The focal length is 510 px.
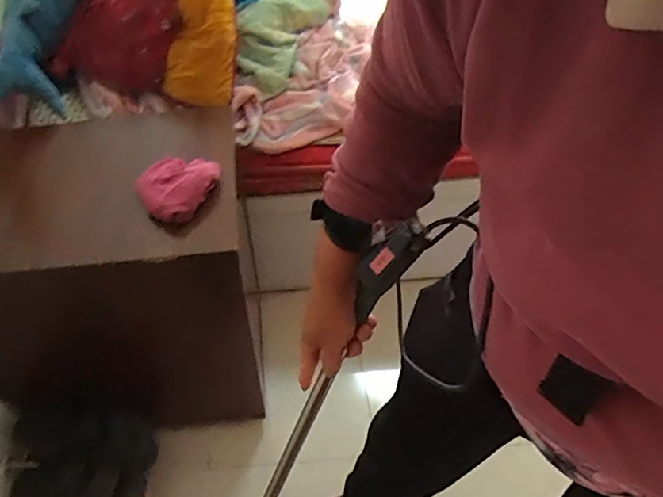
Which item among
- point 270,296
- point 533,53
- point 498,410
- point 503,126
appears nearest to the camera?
point 533,53

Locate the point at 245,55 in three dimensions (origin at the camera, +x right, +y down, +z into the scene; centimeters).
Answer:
(-19.3, -42.2, 114.7)

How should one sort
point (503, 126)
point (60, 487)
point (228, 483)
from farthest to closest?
point (228, 483), point (60, 487), point (503, 126)

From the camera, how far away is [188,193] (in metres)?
0.81

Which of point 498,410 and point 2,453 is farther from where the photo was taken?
point 2,453

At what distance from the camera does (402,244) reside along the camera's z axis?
0.46 metres

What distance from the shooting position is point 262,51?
1.18 meters

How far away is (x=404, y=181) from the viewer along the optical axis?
0.44 m

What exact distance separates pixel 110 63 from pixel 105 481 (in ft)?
2.88

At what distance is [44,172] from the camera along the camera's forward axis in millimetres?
926

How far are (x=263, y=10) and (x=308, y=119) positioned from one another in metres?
0.25

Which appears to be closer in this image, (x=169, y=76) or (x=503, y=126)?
(x=503, y=126)

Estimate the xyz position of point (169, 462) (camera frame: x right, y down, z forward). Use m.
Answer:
(-0.375, 0.494, 1.129)

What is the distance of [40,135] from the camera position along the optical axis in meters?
0.98

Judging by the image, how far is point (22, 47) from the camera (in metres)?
1.04

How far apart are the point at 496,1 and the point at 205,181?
662 mm

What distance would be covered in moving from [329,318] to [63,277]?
505 millimetres

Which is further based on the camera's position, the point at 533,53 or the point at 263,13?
the point at 263,13

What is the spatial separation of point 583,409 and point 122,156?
95.5 cm

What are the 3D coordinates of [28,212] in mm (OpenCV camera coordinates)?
(-527, -63, 849)

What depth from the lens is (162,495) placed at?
110.6 cm

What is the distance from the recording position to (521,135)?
0.801 ft

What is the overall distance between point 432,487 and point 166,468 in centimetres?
62.3
